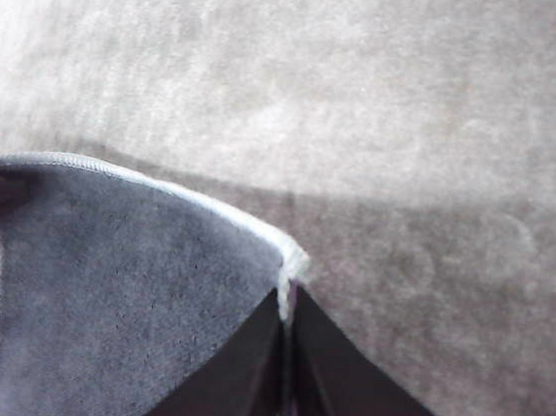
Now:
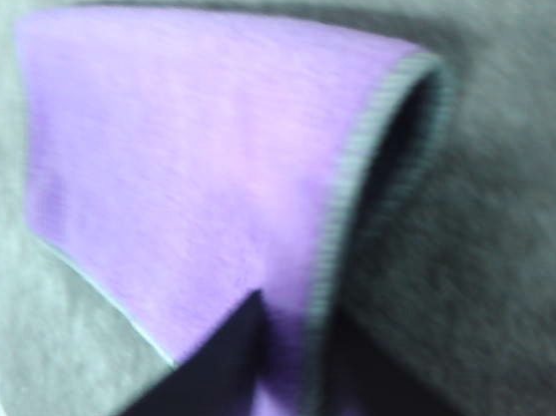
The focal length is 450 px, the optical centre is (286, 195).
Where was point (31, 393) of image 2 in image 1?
out of view
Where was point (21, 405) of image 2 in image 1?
out of view
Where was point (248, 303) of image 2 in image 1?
on the gripper
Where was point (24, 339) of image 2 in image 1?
out of view
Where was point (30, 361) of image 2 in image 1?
out of view
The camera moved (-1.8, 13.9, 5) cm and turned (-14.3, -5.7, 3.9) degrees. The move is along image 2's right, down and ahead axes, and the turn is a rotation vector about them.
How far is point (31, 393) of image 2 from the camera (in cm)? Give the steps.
Same point in image 1: out of view, so can't triangulate
Estimated depth ~ 29.5 cm
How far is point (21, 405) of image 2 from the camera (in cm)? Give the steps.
Same point in image 1: out of view, so can't triangulate
Estimated depth ~ 31.1 cm
